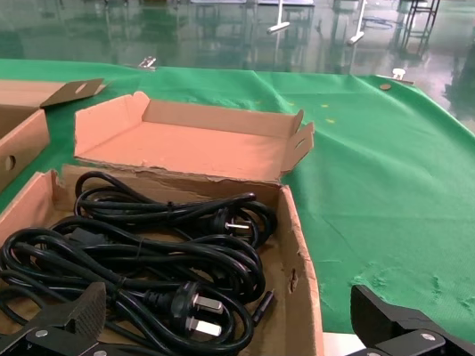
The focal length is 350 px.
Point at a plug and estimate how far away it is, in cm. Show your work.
Position in the image: (181, 304)
Edge pixels: (152, 307), (221, 309)
Size in pixels = √((221 − 152)² + (309 − 307)²) = 69 px
Actual size ≈ 4.8 cm
Depth = focal length × actual size ÷ size in pixels = 350 × 4.8 ÷ 69 = 24.3 cm
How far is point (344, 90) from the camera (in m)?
0.622
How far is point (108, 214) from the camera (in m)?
0.327
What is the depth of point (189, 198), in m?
0.347
